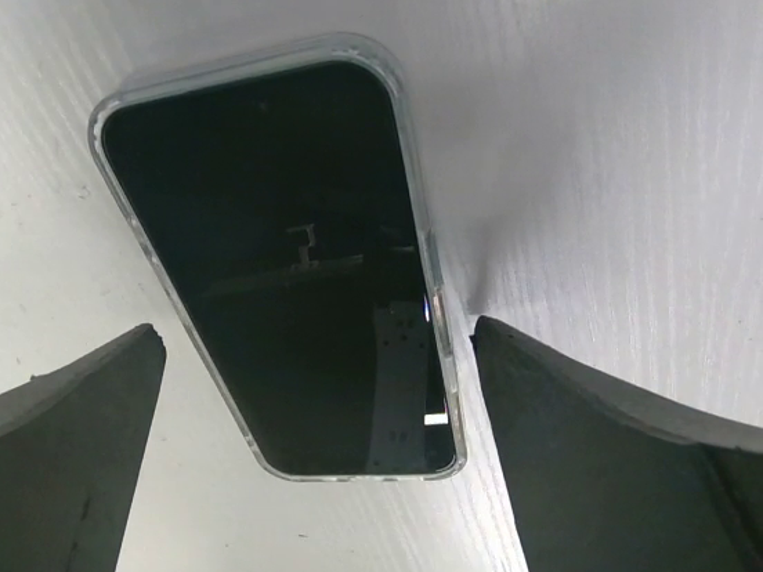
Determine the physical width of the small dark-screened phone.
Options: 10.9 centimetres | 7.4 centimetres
7.4 centimetres
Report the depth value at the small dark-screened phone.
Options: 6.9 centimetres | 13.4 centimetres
13.4 centimetres
